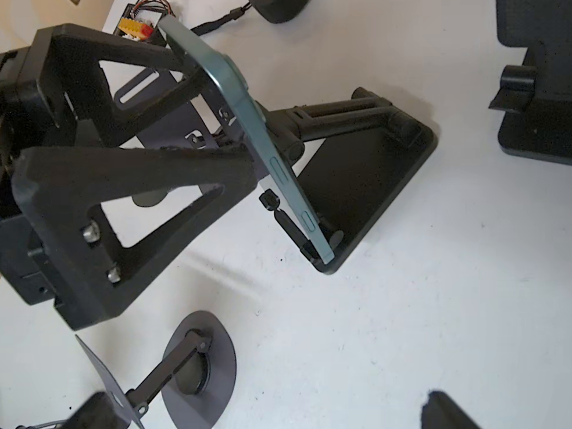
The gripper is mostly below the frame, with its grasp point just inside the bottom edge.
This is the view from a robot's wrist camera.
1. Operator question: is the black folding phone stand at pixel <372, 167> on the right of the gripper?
Yes
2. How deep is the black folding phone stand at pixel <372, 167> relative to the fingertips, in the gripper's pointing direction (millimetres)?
183 mm
